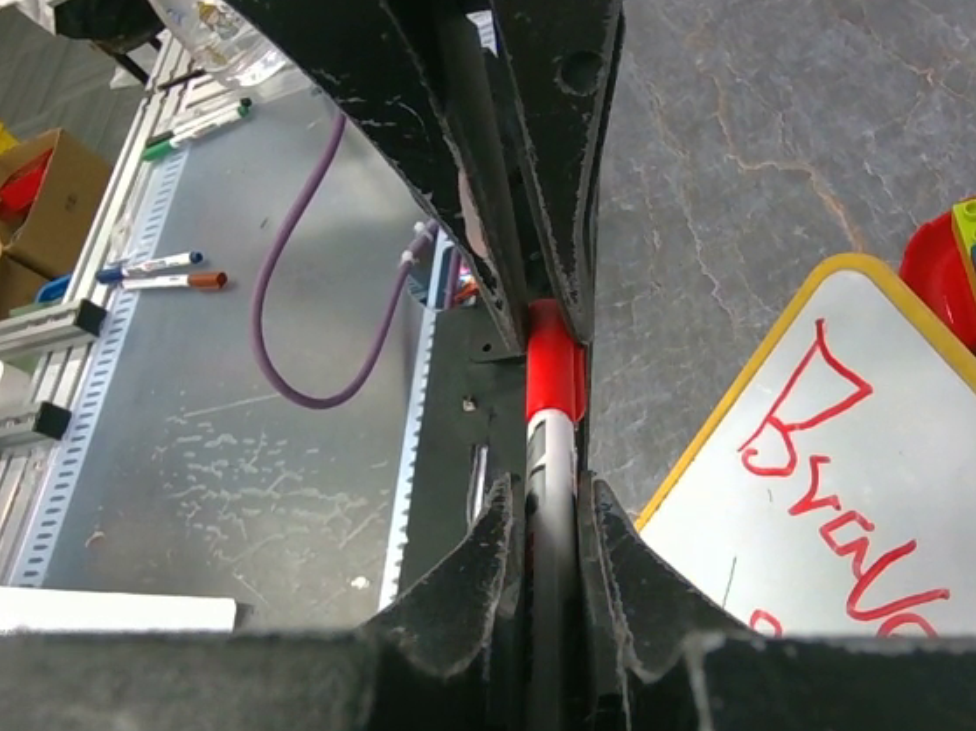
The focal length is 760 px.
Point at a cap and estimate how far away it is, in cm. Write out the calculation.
Pixel: (553, 376)
Edges: (527, 362), (583, 362)
Size in the image = 583 − 527 = 56 px
Physical size ≈ 1.3 cm
Depth = focal length × physical size ÷ size in the image = 760 × 1.3 ÷ 56 = 17.6 cm
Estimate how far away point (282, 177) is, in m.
0.70
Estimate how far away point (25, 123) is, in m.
3.14
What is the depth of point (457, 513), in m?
0.47
